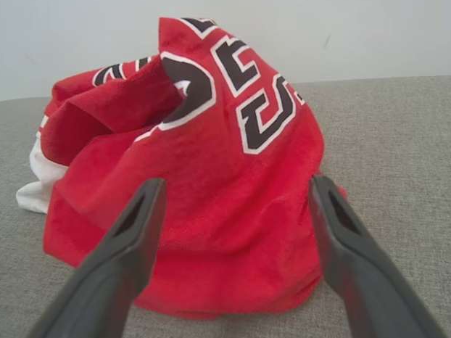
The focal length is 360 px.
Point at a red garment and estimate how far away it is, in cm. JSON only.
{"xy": [200, 180], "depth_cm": 15.4}
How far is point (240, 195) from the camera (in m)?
0.157
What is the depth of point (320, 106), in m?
0.324
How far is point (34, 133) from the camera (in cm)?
37.6
